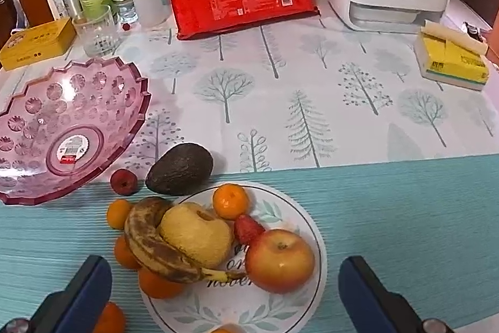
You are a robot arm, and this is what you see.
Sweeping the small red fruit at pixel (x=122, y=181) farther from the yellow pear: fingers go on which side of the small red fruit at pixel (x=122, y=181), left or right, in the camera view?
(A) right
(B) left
(A) right
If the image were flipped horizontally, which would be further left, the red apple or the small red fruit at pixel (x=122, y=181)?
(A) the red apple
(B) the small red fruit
(A) the red apple
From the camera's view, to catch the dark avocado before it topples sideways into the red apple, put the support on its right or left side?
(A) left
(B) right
(B) right
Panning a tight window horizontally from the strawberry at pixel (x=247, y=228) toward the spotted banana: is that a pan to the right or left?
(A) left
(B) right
(A) left
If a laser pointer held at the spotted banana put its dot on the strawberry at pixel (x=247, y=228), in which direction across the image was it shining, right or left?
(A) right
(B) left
(A) right
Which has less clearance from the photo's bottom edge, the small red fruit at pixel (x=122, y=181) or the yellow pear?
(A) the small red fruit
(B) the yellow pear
(B) the yellow pear
